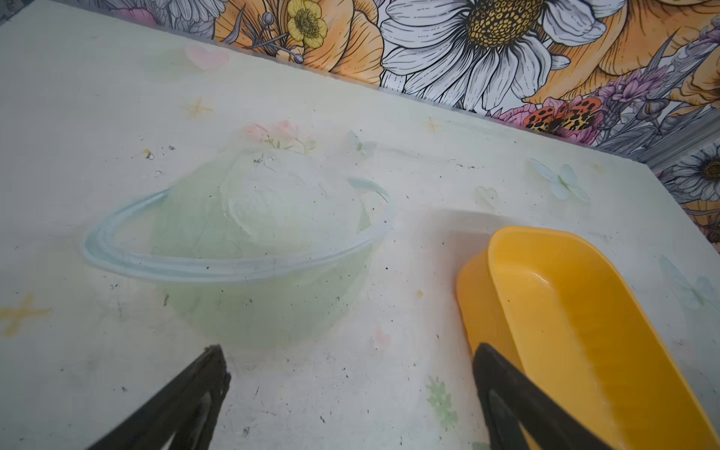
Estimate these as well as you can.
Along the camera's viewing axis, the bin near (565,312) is 29 cm out.
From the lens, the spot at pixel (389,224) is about 29 cm away.
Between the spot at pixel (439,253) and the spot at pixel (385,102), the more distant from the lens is the spot at pixel (385,102).
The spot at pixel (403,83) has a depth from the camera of 46 cm.
